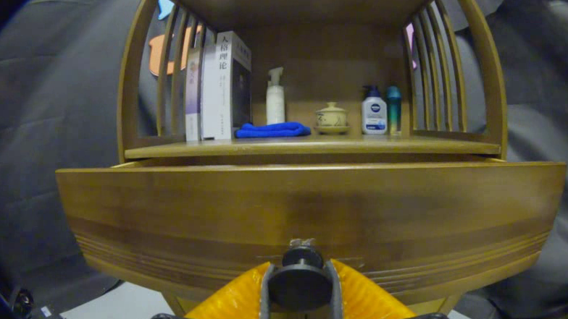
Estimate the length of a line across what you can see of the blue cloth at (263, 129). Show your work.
True size ~ 14.7 cm
Edge pixels: (237, 130), (309, 129)
Apparent size = sqrt((309 - 237)**2 + (130 - 129)**2) = 72 px
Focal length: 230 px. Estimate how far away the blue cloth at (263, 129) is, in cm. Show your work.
Distance = focal length * true size / apparent size = 230 * 14.7 / 72 = 47.0 cm
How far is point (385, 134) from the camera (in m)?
0.560
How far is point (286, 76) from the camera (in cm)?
57.0
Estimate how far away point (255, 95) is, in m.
0.582
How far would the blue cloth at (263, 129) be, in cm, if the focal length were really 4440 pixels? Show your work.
Distance = focal length * true size / apparent size = 4440 * 14.7 / 72 = 906.5 cm
